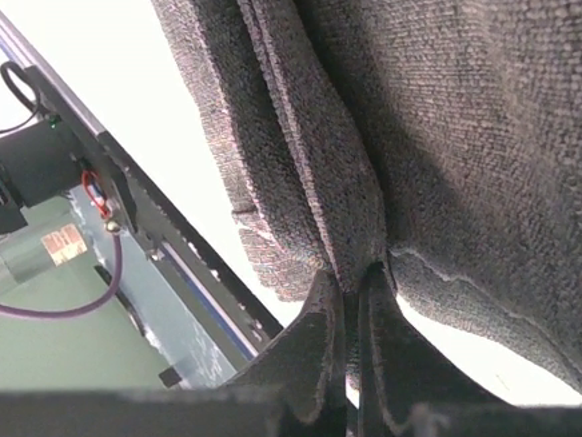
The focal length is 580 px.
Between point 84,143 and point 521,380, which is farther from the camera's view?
point 84,143

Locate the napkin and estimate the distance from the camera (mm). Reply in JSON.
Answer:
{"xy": [537, 91], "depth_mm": 74}

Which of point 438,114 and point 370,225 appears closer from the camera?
point 438,114

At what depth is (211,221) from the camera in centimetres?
32.1

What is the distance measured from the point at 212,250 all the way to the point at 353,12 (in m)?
0.25

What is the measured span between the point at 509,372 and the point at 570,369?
0.166ft

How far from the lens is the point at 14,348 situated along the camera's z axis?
3.593 feet

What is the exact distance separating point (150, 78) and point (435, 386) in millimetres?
245

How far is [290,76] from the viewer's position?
0.393ft

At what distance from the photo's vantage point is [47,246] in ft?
2.96

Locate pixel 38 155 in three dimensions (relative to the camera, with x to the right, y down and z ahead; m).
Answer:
(-0.206, -0.052, 0.500)

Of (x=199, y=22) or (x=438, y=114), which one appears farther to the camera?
(x=199, y=22)

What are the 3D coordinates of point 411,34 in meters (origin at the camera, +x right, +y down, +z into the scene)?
(0.022, -0.033, 0.102)

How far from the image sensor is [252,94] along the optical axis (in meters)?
0.13

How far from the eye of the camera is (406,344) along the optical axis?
91 millimetres

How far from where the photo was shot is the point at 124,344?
3.931 feet

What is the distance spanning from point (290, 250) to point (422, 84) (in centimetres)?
5.3

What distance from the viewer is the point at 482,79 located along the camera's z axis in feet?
0.29
